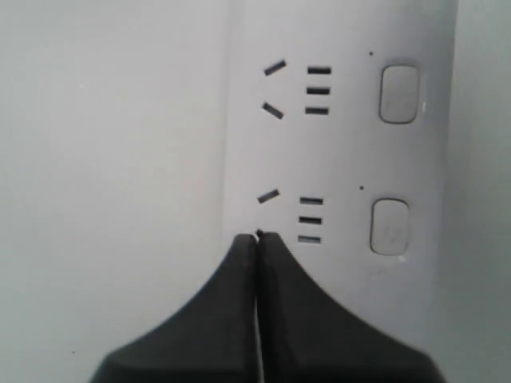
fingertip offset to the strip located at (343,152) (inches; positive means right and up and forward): (+1.1, +1.3, +0.9)
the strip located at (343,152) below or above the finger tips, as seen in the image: above
